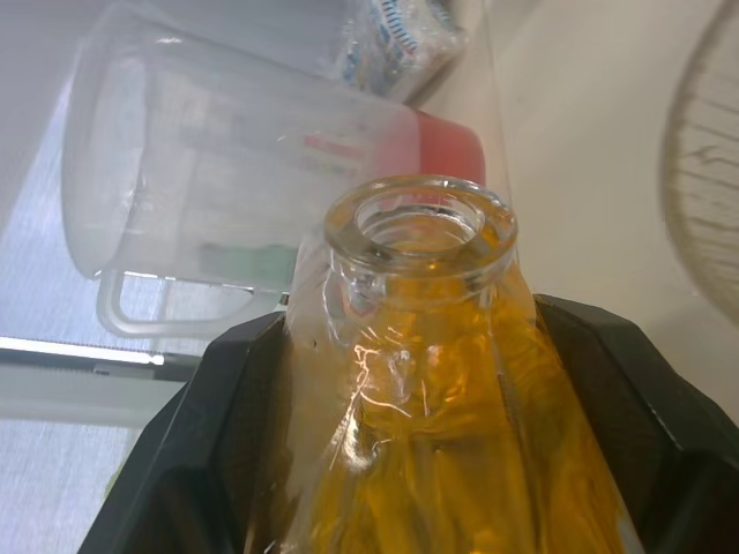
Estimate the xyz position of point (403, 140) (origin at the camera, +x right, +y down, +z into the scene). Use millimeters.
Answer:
(24, -94, 314)

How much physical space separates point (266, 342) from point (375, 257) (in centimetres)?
2.5

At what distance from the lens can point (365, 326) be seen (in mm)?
80

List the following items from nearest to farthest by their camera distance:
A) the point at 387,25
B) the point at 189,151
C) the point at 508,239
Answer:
1. the point at 508,239
2. the point at 189,151
3. the point at 387,25

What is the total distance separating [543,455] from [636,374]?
0.72 inches

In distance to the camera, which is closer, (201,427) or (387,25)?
(201,427)

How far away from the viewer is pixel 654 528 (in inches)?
2.49

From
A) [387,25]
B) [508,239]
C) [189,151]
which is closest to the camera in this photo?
[508,239]

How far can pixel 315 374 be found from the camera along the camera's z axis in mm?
78

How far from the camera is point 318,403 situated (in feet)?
0.244

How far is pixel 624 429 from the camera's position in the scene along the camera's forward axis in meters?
0.066

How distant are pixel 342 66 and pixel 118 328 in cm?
37.5

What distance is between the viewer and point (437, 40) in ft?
1.280

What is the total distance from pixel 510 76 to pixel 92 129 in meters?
0.267

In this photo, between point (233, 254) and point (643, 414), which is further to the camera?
point (233, 254)

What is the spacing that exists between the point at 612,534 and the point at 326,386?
0.048m

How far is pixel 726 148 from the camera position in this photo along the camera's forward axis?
15.2cm

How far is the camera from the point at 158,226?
286 mm

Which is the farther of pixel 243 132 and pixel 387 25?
pixel 387 25

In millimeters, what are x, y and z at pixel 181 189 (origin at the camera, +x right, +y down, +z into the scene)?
(-114, -53, 278)

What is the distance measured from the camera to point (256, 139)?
28.4 centimetres

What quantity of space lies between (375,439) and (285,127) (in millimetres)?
257

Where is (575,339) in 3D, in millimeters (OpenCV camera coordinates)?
(36, 11, 79)
